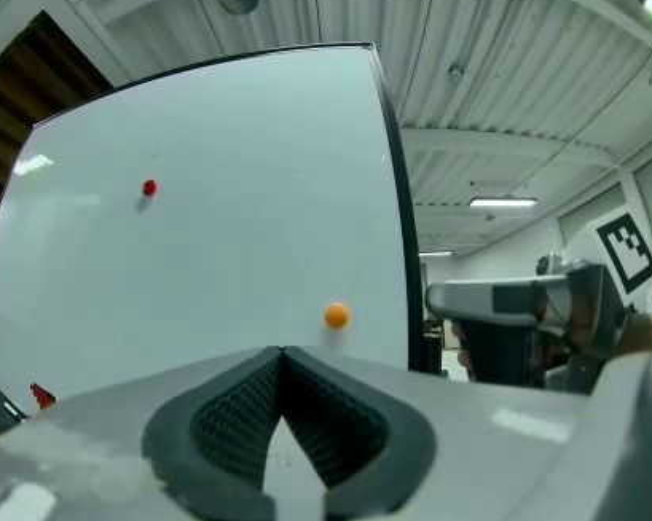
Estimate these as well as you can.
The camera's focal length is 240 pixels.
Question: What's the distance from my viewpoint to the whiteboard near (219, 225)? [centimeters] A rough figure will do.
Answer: 34cm

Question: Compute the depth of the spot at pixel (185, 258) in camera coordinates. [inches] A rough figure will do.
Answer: 13in

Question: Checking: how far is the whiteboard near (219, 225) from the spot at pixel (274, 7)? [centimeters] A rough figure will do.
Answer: 158cm

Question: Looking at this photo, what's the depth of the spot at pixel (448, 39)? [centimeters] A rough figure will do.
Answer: 122cm

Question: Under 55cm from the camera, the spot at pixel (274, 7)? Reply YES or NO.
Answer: NO

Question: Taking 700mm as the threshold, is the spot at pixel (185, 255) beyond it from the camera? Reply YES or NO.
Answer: NO

